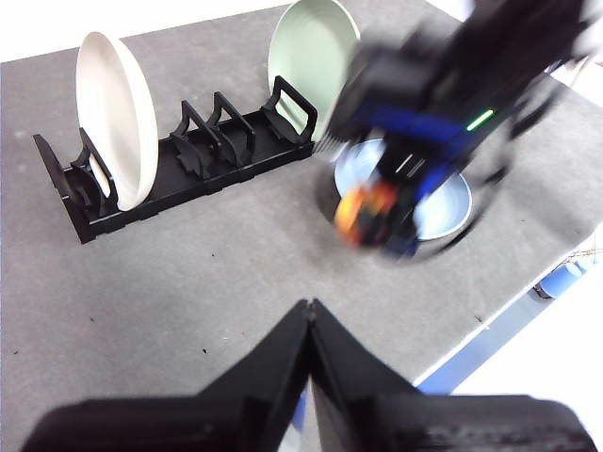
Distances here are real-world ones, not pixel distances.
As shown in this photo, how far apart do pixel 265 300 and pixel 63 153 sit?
0.365m

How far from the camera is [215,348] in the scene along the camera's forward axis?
17.75 inches

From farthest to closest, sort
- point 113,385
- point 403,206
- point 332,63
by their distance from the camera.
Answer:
point 332,63
point 113,385
point 403,206

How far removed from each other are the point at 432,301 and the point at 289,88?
0.369 m

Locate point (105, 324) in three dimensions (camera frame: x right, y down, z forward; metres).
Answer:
(-0.213, 0.103, 0.453)

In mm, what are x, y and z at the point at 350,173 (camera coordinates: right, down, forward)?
(61, -78, 632)

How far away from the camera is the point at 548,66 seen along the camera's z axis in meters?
0.290

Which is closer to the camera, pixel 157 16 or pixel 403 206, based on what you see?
pixel 403 206

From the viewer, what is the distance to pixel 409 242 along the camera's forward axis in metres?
0.413

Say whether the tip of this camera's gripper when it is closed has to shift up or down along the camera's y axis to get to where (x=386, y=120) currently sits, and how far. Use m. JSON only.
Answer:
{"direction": "up", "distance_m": 0.107}

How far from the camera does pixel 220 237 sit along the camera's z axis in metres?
0.541

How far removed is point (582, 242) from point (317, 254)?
38.9 cm

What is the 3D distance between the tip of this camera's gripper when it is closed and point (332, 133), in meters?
0.229

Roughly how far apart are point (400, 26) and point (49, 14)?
2.277ft

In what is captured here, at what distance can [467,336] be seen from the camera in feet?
1.636

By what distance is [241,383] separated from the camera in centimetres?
8.3

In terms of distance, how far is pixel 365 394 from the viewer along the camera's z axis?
7.8cm

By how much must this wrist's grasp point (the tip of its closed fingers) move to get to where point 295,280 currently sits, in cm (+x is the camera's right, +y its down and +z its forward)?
(-1.7, 3.5, 39.2)

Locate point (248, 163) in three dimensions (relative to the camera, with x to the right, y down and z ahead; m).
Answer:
(-0.085, -0.089, 0.601)

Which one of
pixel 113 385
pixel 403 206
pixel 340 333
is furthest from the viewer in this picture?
pixel 113 385

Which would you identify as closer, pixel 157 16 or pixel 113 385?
pixel 113 385

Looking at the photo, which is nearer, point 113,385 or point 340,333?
point 340,333

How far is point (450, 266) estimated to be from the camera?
0.560 metres

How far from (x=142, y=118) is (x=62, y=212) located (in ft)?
0.667

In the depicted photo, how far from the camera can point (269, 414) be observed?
0.072m

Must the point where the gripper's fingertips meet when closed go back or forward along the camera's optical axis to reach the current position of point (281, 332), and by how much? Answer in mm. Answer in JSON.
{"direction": "back", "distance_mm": 18}

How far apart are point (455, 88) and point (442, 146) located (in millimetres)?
45
